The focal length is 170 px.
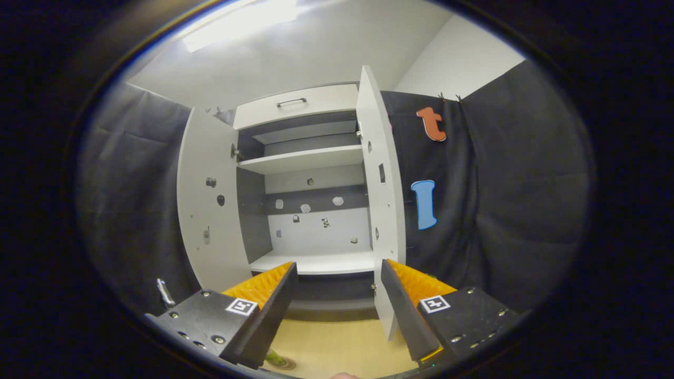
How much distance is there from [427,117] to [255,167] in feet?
3.53

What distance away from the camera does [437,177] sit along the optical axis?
904 millimetres

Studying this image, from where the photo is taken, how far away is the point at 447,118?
0.90 meters

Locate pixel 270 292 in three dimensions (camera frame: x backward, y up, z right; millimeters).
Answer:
(-89, -76, -45)

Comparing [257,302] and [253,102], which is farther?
[253,102]

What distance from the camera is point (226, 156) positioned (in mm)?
476

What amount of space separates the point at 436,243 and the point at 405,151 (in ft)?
2.26

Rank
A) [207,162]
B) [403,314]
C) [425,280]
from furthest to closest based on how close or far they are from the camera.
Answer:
[207,162] > [425,280] > [403,314]

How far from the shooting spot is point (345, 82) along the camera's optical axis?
55.8cm

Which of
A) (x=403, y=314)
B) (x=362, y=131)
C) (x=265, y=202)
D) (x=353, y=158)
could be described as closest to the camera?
(x=403, y=314)

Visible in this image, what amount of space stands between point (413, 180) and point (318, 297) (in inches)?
33.72

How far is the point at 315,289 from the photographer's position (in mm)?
675

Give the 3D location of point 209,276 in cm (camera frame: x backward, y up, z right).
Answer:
(-31.5, -26.2, -35.3)

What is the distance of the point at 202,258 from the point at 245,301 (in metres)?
0.41

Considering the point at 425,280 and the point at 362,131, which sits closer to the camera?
the point at 425,280

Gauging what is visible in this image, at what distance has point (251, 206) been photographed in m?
0.67

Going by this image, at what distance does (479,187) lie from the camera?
874mm

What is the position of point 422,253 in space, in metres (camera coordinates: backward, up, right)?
(-0.914, -0.431, 0.540)

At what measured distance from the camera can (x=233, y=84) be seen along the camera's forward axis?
4.994ft

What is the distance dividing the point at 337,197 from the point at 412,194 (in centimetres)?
43.3

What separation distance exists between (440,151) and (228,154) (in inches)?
44.43

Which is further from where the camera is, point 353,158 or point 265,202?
point 265,202

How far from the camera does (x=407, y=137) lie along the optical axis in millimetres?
901
